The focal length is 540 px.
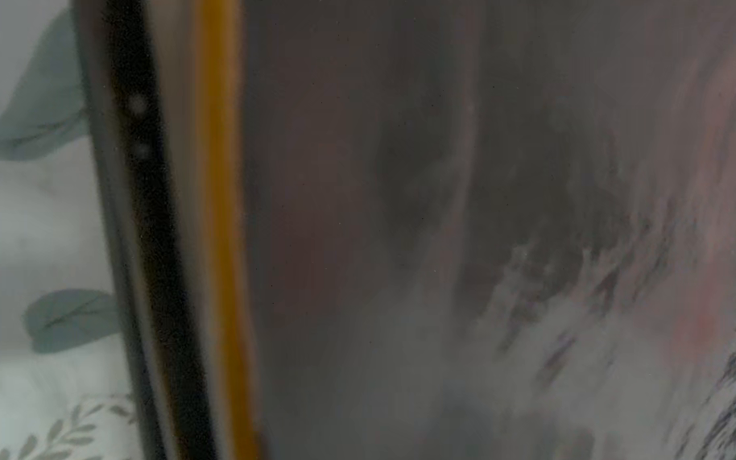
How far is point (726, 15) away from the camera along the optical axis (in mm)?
108

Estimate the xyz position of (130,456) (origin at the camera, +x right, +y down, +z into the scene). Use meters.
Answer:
(-0.050, 0.045, 0.116)

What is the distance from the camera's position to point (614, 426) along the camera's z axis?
0.126m

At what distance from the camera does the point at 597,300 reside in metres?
0.107

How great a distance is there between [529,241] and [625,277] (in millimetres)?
37

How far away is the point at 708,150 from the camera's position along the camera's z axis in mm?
121

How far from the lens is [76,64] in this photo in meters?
0.096

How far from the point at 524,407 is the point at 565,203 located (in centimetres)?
3.7

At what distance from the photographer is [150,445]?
0.117m

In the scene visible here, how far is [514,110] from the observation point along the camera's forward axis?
0.079 m

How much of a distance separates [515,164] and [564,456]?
0.067 metres

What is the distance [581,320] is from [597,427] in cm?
3.2

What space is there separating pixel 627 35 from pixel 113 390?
0.114 m

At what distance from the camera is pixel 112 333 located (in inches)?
4.29

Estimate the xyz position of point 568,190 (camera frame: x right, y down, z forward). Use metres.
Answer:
(0.035, -0.006, 0.092)

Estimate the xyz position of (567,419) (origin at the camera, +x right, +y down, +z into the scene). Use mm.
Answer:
(43, 38, 110)

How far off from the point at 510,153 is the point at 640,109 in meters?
0.036

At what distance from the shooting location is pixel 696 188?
12.3 centimetres
